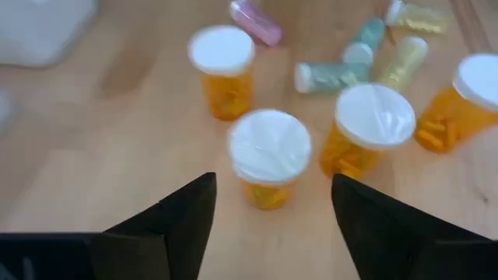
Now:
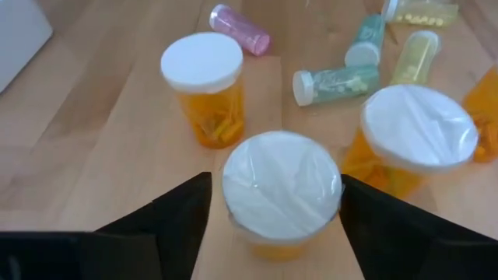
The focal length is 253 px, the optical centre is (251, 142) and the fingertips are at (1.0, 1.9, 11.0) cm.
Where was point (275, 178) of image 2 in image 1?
[266, 142]
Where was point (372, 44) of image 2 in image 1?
[367, 46]
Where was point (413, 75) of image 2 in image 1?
[397, 77]
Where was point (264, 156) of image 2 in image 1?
[261, 127]
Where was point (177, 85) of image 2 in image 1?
[201, 67]
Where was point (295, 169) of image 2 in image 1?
[281, 138]
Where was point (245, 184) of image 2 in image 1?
[245, 144]
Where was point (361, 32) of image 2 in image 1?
[363, 32]
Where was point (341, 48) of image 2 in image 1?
[344, 45]
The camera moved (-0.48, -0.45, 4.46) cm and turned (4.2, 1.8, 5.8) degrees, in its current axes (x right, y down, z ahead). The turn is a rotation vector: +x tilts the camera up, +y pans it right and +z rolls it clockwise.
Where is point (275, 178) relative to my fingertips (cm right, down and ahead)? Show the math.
In image 1: (266, 142)
Lens distortion: small
Without the rotation = (266, 142) rotated by (-4.2, -1.8, -5.8) degrees = (259, 159)
Shift in y = 159 - 178 = -19 px
Pixels from centre = 159 - 142 = 17 px
Depth = (focal length × move down - pixels from centre × move ahead) / shift = (253 × (-0.45) - 17 × 4.46) / (-19) = (-113.85 - 75.82) / (-19) = -189.67 / (-19) = 10.0 cm
Right of the camera = (x - centre x) × depth / focal length = (275 - 251) × 10.0 / 253 = 0.9 cm
Down from the camera = (y - centre y) × depth / focal length = (178 - 142) × 10.0 / 253 = 1.4 cm
Offset = (right, down, depth) - fingertips = (0.9, 1.4, 10.0) - (1.0, 1.9, 11.0) = (-0.1, -0.5, -1.0) cm
Between the fingers? yes
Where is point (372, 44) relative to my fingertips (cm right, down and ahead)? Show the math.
In image 1: (367, 46)
Lens distortion: small
Without the rotation = (367, 46) rotated by (-4.2, -1.8, -5.8) degrees = (346, 57)
Shift in x = 346 - 372 = -26 px
Pixels from centre = 346 - 251 = 95 px
Depth = (focal length × move right - pixels from centre × move ahead) / shift = (253 × (-0.48) - 95 × 4.46) / (-26) = (-121.44 - 423.7) / (-26) = -545.14 / (-26) = 21.0 cm
Right of the camera ≈ 10.2 cm
Down from the camera ≈ -8.2 cm
Offset = (right, down, depth) - fingertips = (10.2, -8.2, 21.0) - (1.0, 1.9, 11.0) = (9.2, -10.1, 10.0) cm
Between the fingers? no
